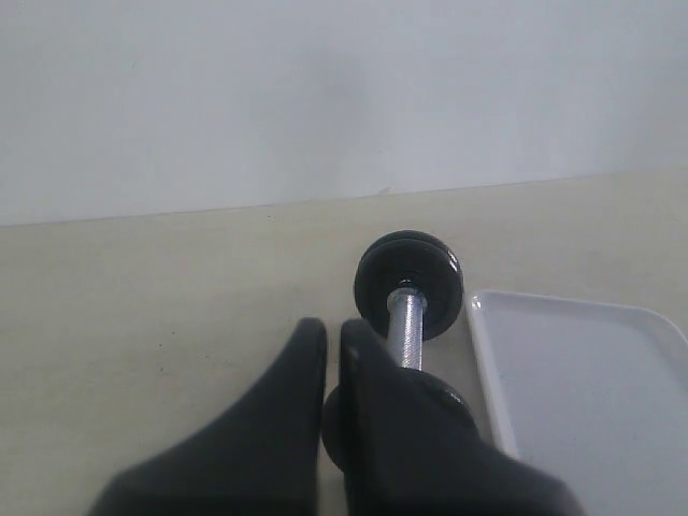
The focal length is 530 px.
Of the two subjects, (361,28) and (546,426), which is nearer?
(546,426)

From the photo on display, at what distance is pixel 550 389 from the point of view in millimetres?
414

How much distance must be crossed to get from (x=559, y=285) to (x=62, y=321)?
1.541 feet

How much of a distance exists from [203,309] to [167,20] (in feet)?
0.959

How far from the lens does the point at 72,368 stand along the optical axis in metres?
0.410

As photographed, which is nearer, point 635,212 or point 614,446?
point 614,446

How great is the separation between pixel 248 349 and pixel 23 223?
34.1cm

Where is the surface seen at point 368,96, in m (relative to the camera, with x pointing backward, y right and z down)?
(-0.641, 0.032, -0.167)

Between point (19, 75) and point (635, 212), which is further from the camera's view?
point (635, 212)

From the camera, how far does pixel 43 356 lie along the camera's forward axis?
420 millimetres

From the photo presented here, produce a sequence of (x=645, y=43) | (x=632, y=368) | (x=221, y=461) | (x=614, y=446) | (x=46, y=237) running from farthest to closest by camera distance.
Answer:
(x=645, y=43)
(x=46, y=237)
(x=632, y=368)
(x=614, y=446)
(x=221, y=461)

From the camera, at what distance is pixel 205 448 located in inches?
2.71

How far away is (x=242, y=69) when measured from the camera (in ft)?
1.909

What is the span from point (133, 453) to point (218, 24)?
415mm

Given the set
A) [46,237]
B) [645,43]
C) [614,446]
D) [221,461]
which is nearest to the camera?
[221,461]

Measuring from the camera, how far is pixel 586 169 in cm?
80.1

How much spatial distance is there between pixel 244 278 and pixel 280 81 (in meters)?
0.231

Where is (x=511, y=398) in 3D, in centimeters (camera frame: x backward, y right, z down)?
(-40.5, 12.9, 12.5)

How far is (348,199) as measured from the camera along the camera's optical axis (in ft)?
2.331

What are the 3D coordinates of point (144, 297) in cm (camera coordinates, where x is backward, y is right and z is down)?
(-49.6, -18.4, 5.9)

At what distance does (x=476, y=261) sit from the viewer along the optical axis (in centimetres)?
57.8

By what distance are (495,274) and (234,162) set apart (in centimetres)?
32.6

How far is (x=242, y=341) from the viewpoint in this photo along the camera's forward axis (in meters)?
0.446
